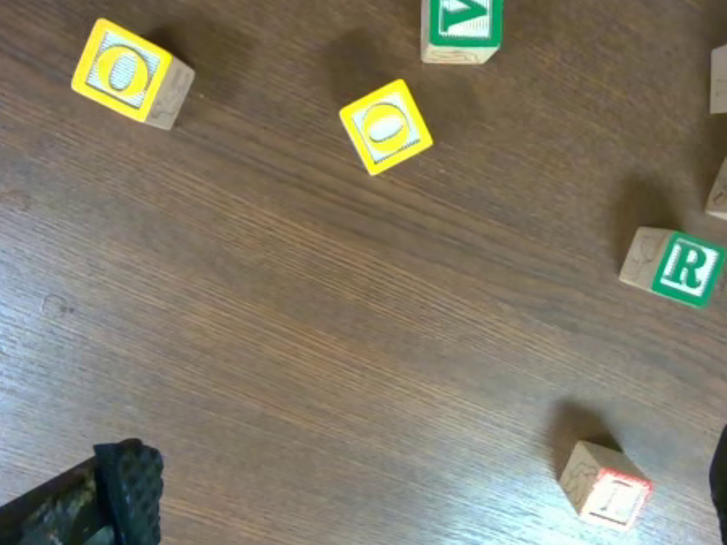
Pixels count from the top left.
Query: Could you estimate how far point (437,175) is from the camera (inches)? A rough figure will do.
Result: 10
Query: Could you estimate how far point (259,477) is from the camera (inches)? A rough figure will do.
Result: 11
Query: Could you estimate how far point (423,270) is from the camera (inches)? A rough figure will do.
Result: 10
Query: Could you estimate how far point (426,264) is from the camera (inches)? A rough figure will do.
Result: 10
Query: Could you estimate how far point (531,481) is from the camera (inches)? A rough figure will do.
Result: 11
